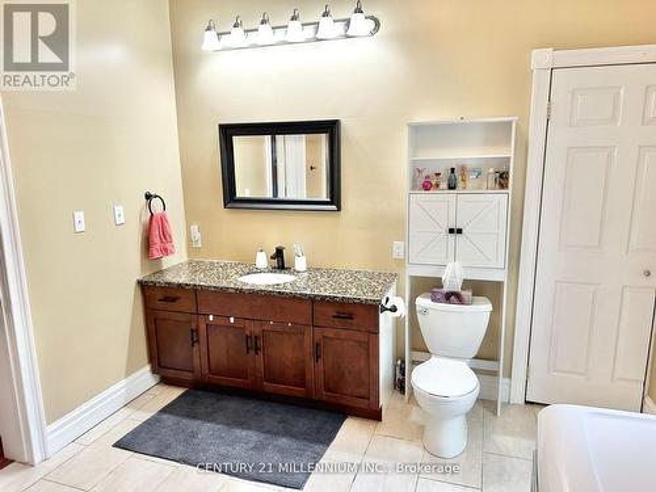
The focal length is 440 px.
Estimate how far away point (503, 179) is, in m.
2.55
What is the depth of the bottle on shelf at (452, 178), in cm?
259.8
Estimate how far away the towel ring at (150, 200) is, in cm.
293.2
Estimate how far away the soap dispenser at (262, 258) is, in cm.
306.1
